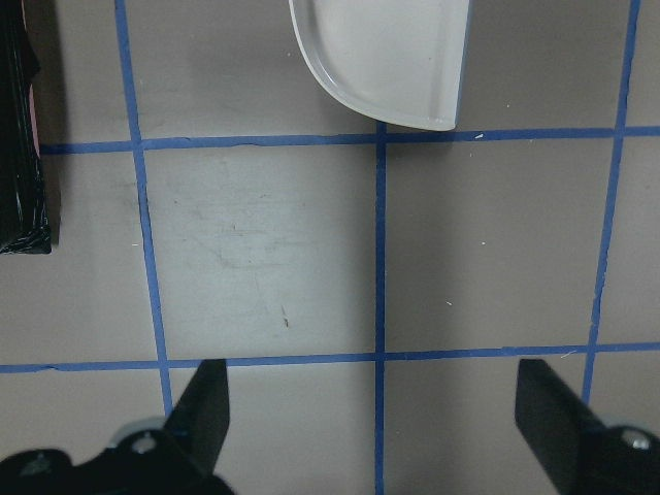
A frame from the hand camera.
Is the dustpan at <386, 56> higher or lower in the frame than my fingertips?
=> higher
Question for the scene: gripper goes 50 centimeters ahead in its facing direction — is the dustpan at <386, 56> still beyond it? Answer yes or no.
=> no
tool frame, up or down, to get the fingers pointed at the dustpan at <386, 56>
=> up
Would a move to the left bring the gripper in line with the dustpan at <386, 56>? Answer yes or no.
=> no
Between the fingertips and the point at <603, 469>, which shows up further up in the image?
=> the fingertips
